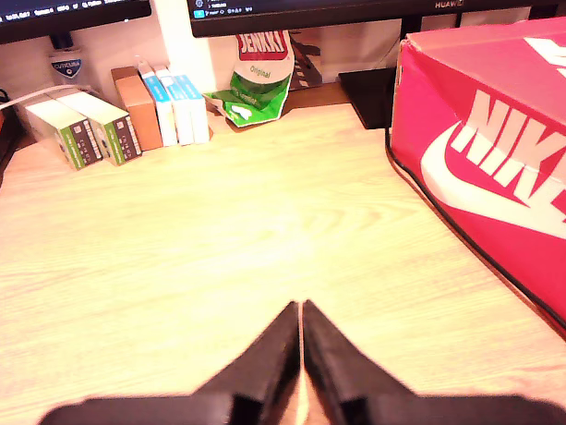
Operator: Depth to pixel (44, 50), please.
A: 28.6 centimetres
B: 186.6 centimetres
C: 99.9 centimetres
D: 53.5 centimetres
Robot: D
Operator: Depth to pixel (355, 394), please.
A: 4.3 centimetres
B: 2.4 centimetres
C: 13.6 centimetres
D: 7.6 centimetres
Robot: D
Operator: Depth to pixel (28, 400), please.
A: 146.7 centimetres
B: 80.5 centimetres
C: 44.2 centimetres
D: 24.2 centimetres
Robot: D
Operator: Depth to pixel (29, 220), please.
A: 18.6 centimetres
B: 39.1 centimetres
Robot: B
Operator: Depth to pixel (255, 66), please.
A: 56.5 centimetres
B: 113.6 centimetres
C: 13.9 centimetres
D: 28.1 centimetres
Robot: A
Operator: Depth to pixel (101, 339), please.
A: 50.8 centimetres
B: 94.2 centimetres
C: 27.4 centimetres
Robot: C
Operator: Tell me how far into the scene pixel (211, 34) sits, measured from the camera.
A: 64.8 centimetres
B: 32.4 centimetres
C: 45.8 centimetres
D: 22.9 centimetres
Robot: C
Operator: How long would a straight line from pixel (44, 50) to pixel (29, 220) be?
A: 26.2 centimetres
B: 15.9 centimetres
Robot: A
